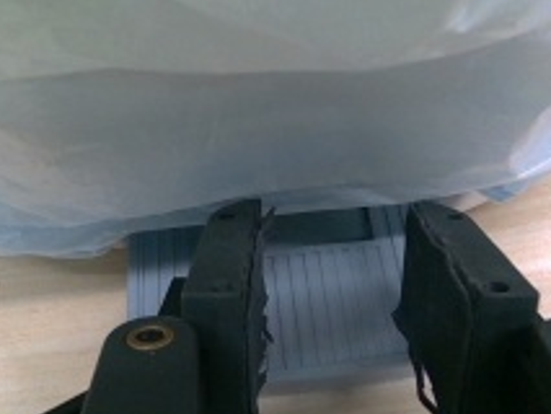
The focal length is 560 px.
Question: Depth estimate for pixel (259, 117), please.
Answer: 7.4 cm

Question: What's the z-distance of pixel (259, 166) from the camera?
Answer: 8.5 cm

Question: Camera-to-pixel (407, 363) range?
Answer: 10.1 cm

